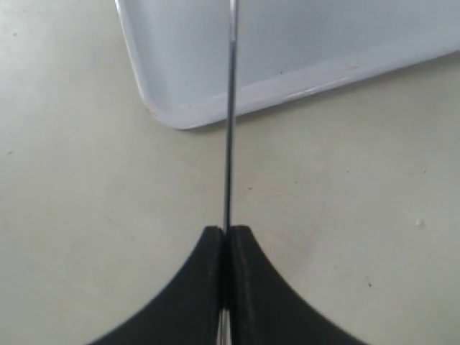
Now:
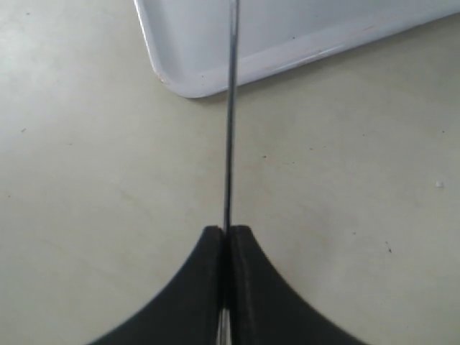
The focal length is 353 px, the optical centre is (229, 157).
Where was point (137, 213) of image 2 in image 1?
[124, 241]
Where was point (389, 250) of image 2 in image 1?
[369, 284]
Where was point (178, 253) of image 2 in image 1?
[164, 282]
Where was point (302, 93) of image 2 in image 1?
[288, 127]
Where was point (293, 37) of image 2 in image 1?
[281, 72]
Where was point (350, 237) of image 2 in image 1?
[331, 271]
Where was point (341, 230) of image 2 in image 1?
[323, 264]
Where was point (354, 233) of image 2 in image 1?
[336, 267]
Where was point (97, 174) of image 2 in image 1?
[84, 201]
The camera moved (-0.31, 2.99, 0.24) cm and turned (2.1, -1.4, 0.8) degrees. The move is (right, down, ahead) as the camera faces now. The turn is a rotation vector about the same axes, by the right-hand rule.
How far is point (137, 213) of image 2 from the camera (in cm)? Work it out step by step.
Same point in image 1: (124, 241)
Lens distortion: small
With the camera's turn undone = (124, 241) rotated by (-2.1, 1.4, -0.8) degrees = (134, 256)
Shift in y = 256 - 213 = 43 px
Pixels from centre = 256 - 157 = 99 px
Depth = (focal length * move down - pixels from centre * move ahead) / shift = (353 * 2.99 - 99 * 0.24) / 43 = (1055.47 - 23.76) / 43 = 1031.71 / 43 = 24.0 cm
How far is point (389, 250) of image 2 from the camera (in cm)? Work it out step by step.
Same point in image 1: (369, 284)
Lens distortion: small
With the camera's turn undone = (369, 284) rotated by (-2.1, 1.4, -0.8) degrees = (383, 298)
Shift in y = 298 - 250 = 48 px
Pixels from centre = 298 - 157 = 141 px
Depth = (focal length * move down - pixels from centre * move ahead) / shift = (353 * 2.99 - 141 * 0.24) / 48 = (1055.47 - 33.84) / 48 = 1021.63 / 48 = 21.3 cm
